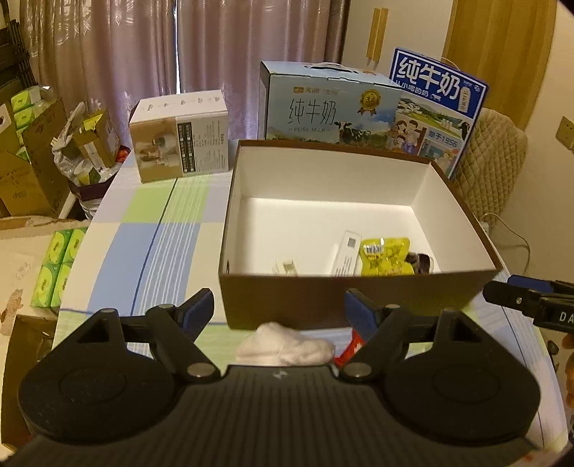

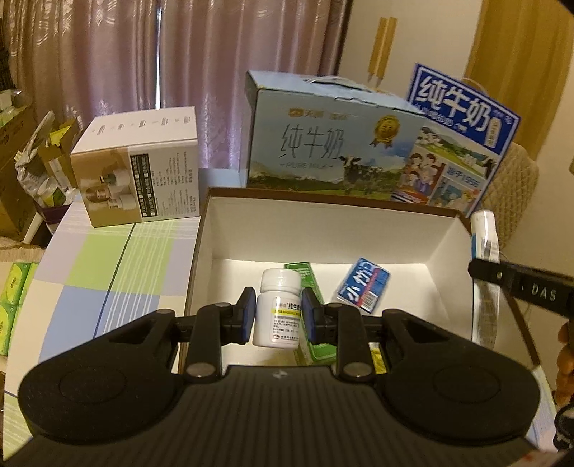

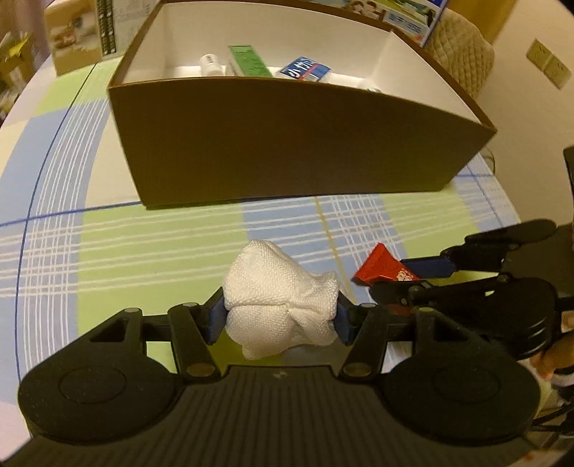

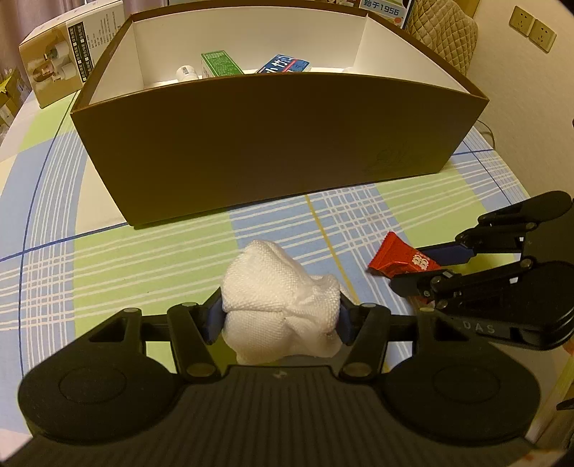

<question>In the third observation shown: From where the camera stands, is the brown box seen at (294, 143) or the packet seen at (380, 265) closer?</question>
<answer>the brown box</answer>
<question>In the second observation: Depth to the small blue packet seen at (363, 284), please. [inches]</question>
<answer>12.3 inches</answer>
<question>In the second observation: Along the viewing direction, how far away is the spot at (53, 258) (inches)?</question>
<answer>11.4 inches</answer>
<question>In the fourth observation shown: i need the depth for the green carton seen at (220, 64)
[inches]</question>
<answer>9.7 inches</answer>
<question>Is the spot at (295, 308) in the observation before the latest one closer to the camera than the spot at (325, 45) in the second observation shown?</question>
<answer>yes</answer>
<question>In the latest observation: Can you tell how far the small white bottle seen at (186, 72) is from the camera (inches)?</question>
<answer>11.3 inches</answer>
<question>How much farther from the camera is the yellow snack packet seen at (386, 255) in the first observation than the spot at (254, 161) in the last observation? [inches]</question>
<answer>7.4 inches</answer>
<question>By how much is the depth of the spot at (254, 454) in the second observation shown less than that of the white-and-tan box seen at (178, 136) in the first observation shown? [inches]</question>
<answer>15.7 inches</answer>
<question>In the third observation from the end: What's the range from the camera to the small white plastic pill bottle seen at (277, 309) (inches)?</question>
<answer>5.1 inches</answer>
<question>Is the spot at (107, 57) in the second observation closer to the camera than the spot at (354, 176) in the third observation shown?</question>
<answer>no</answer>
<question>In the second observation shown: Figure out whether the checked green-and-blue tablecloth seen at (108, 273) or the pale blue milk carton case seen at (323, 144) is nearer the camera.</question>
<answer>the checked green-and-blue tablecloth</answer>
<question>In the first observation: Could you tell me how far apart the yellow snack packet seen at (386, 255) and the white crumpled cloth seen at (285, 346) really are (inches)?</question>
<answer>8.3 inches</answer>
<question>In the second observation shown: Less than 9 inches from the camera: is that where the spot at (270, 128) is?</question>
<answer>no</answer>
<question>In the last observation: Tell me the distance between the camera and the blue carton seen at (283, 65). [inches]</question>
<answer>11.9 inches</answer>
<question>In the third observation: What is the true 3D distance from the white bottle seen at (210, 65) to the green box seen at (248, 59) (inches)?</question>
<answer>2.7 inches</answer>
